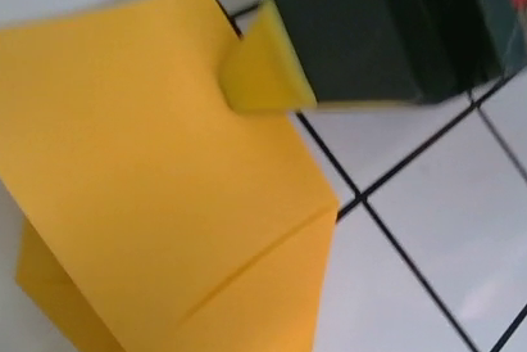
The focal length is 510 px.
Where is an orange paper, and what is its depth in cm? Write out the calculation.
Location: (181, 215)
Opposite edges: (57, 322), (313, 163)
Apparent span = sqrt((313 - 57)^2 + (322 - 163)^2) = 301 px
Physical span: about 11.0 cm
Distance from the camera = focal length * physical span / apparent span = 510 * 11.0 / 301 = 18.6 cm
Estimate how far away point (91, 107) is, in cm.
16.3
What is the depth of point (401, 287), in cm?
23.5
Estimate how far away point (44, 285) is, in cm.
17.0
